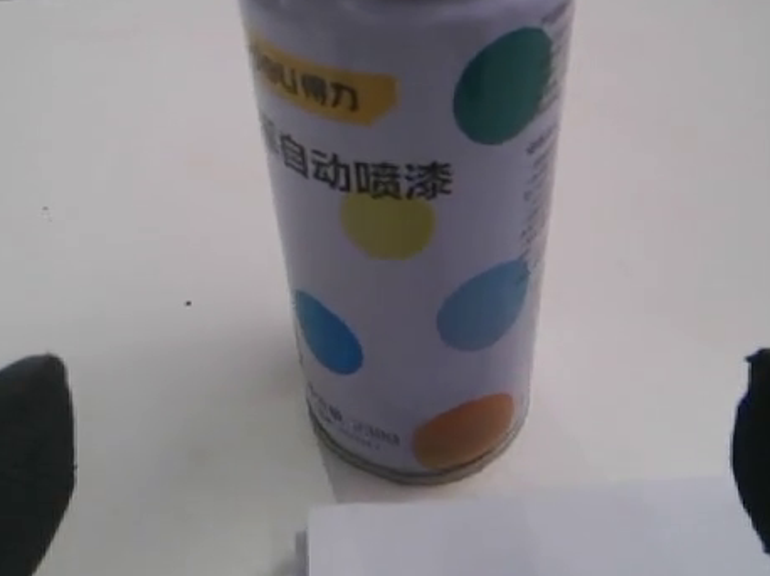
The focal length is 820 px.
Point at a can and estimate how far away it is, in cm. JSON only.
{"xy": [402, 178], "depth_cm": 13.9}
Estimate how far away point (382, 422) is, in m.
0.19
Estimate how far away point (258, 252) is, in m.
0.27
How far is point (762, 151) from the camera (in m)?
0.30
